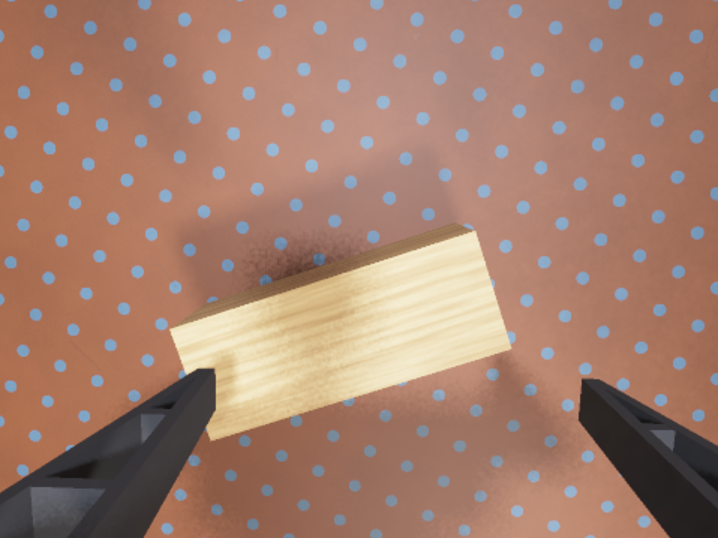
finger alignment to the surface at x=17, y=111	Left: 6 inches, up: 3 inches
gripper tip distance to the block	2 inches
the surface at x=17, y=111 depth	10 inches
